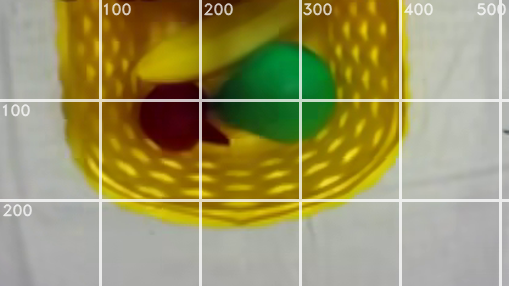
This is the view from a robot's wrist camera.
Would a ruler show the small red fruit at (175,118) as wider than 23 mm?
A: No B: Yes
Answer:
B
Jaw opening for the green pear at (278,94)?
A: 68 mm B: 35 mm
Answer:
A
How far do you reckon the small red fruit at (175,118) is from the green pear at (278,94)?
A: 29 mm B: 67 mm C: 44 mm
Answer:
B
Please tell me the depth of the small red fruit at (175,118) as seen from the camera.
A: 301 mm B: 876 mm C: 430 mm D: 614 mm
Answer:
A
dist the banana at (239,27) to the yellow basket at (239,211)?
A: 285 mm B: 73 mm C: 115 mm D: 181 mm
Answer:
C
